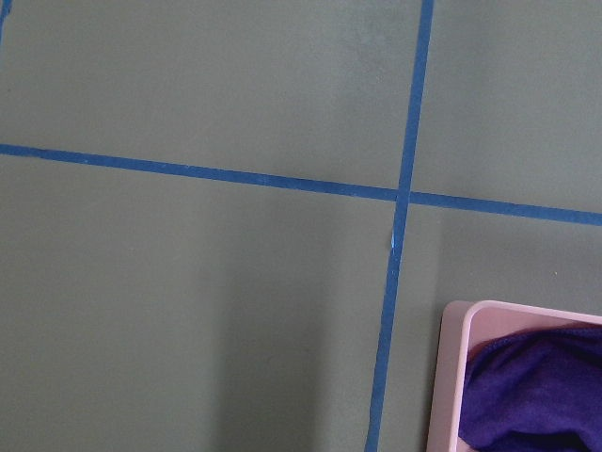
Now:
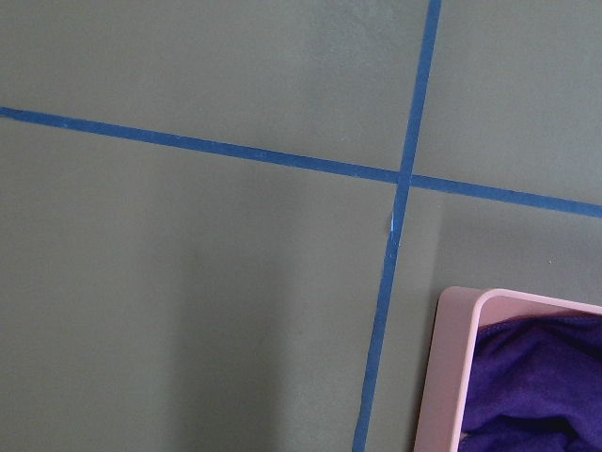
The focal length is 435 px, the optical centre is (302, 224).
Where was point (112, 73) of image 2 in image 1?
[126, 112]
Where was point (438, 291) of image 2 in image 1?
[441, 306]
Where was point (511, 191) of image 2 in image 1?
[510, 204]
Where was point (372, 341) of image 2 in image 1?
[377, 357]
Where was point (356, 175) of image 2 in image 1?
[355, 195]
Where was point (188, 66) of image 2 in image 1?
[194, 101]
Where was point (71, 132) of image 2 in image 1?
[91, 167]
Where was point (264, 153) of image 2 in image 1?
[267, 178]
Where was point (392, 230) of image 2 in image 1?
[393, 246]
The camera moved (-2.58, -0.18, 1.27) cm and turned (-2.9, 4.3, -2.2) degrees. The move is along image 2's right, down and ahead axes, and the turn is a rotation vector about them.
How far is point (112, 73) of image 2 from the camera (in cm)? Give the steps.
Match in image 1: (126, 112)
Lens distortion: small
Without the rotation = (126, 112) rotated by (2.9, -4.3, 2.2) degrees = (89, 76)
Parallax in x = 89 - 112 = -23 px
Pixels from centre = 89 - 302 = -213 px
Depth = (focal length × move right - pixels from centre × move ahead) / parallax = (435 × (-2.58) - (-213) × 1.27) / (-23) = (-1122.3 - (-270.51)) / (-23) = -851.79 / (-23) = 37.0 cm
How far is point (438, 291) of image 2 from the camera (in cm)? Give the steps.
Match in image 1: (441, 306)
Lens distortion: small
Without the rotation = (441, 306) rotated by (2.9, -4.3, 2.2) degrees = (402, 286)
Parallax in x = 402 - 438 = -36 px
Pixels from centre = 402 - 302 = 100 px
Depth = (focal length × move right - pixels from centre × move ahead) / parallax = (435 × (-2.58) - 100 × 1.27) / (-36) = (-1122.3 - 127) / (-36) = -1249.3 / (-36) = 34.7 cm
